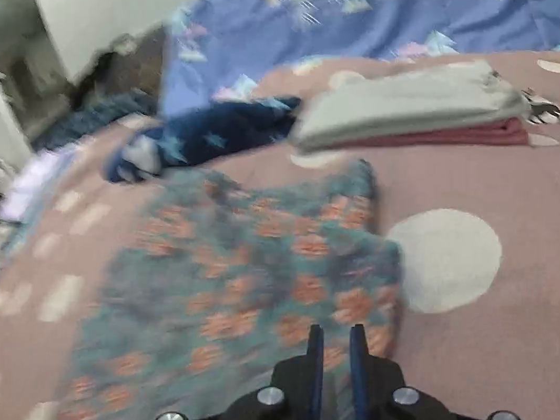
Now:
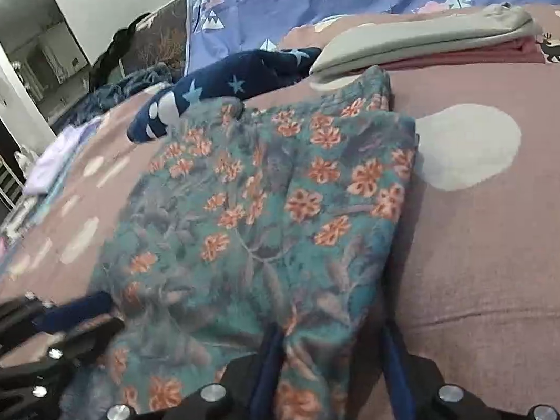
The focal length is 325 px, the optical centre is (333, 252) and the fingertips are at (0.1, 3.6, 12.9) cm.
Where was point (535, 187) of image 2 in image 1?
[511, 317]
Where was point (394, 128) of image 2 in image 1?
[379, 258]
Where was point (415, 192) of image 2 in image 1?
[398, 319]
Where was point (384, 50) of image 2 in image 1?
[366, 125]
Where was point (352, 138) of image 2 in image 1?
[336, 257]
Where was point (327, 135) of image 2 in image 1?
[310, 243]
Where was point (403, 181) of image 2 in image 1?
[390, 319]
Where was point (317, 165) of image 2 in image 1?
[302, 283]
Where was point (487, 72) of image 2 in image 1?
[470, 160]
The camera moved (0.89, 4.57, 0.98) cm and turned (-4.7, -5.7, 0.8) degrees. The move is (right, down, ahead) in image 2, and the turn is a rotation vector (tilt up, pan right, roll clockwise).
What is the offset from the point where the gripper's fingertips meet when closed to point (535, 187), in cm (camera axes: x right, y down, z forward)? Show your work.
Same point in image 1: (511, 317)
Lens distortion: too large to triangulate
Depth ~ 11.5 cm
Right of the camera ~ 8.4 cm
Down from the camera ~ -2.7 cm
From the fingertips = (right, down, depth) - fingertips = (8.4, -2.7, 11.5) - (0.1, 3.6, 12.9) = (8.3, -6.3, -1.4) cm
Would the fingertips close on that exact spot? no
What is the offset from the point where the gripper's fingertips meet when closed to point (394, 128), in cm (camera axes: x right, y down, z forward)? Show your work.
Same point in image 1: (379, 258)
Lens distortion: too large to triangulate
Depth ~ 14.3 cm
Right of the camera ~ 2.9 cm
Down from the camera ~ -5.8 cm
From the fingertips = (right, down, depth) - fingertips = (2.9, -5.8, 14.3) - (0.1, 3.6, 12.9) = (2.8, -9.4, 1.4) cm
Would the fingertips close on that exact spot? no
